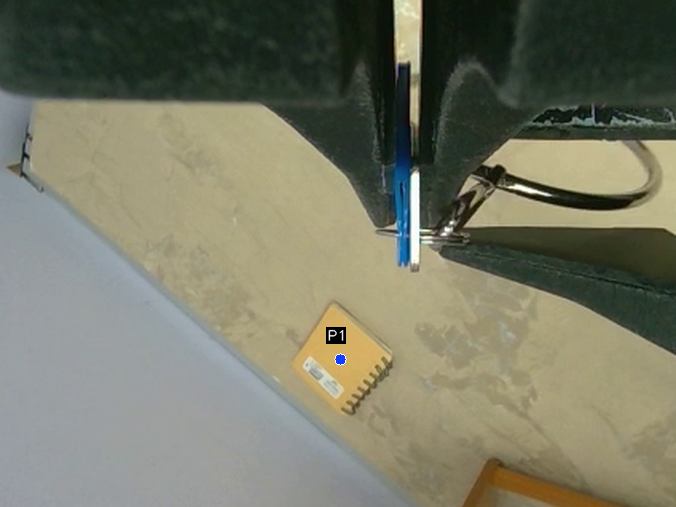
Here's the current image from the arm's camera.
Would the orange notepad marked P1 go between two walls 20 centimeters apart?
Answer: yes
